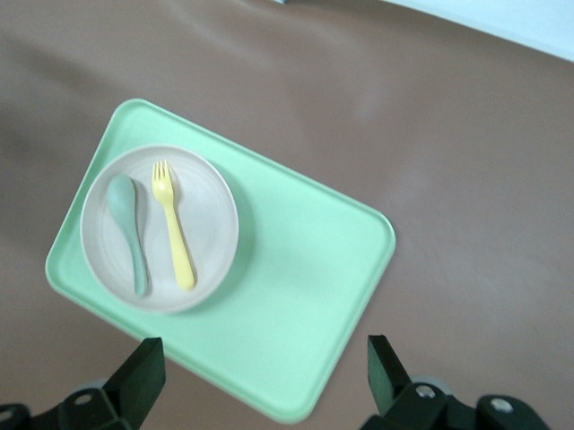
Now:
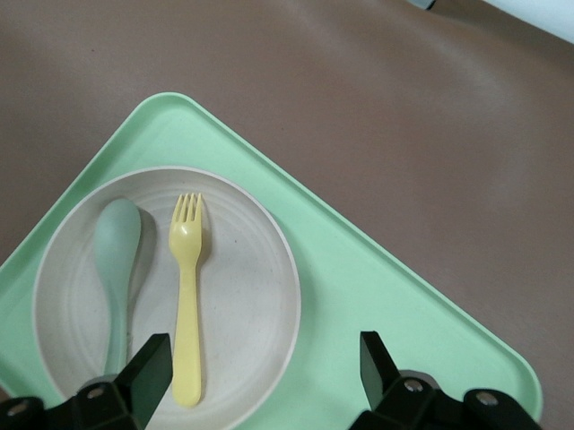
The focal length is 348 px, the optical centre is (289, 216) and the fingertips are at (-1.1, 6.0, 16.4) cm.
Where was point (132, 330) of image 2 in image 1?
[145, 253]
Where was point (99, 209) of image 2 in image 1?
[106, 183]
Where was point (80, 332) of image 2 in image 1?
[114, 261]
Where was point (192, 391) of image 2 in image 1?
[189, 279]
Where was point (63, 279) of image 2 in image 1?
[96, 231]
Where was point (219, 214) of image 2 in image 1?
[180, 170]
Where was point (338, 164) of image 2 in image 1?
[249, 120]
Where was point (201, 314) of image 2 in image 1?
[184, 234]
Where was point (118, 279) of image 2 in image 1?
[129, 224]
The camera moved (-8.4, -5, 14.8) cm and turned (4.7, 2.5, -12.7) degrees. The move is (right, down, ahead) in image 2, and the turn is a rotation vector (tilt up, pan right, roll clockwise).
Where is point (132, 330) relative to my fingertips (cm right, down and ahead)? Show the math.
In image 1: (145, 253)
Lens distortion: small
With the camera's turn undone = (145, 253) rotated by (-4.7, -2.5, 12.7) degrees = (118, 248)
Disparity in y = 248 − 330 = -82 px
Pixels from centre = 248 − 216 = 32 px
Depth = (focal length × move down − pixels from centre × move ahead) / disparity = (348 × (-5) − 32 × 14.8) / (-82) = (-1740 − 473.6) / (-82) = -2213.6 / (-82) = 27.0 cm
Right of the camera = (x − centre x) × depth / focal length = (132 − 289) × 27.0 / 348 = -12.2 cm
Down from the camera = (y − centre y) × depth / focal length = (330 − 216) × 27.0 / 348 = 8.8 cm
Offset = (right, down, depth) − fingertips = (-12.2, 8.8, 27.0) − (-1.1, 6.0, 16.4) = (-11.1, 2.8, 10.6) cm
Between the fingers? no
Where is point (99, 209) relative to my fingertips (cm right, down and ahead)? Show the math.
In image 1: (106, 183)
Lens distortion: small
With the camera's turn undone = (106, 183) rotated by (-4.7, -2.5, 12.7) degrees = (97, 169)
Disparity in y = 169 − 209 = -40 px
Pixels from centre = 169 − 216 = -47 px
Depth = (focal length × move down − pixels from centre × move ahead) / disparity = (348 × (-5) − (-47) × 14.8) / (-40) = (-1740 − (-695.6)) / (-40) = -1044.4 / (-40) = 26.1 cm
Right of the camera = (x − centre x) × depth / focal length = (99 − 289) × 26.1 / 348 = -14.2 cm
Down from the camera = (y − centre y) × depth / focal length = (209 − 216) × 26.1 / 348 = -0.5 cm
Offset = (right, down, depth) − fingertips = (-14.2, -0.5, 26.1) − (-1.1, 6.0, 16.4) = (-13.1, -6.5, 9.7) cm
Between the fingers? no
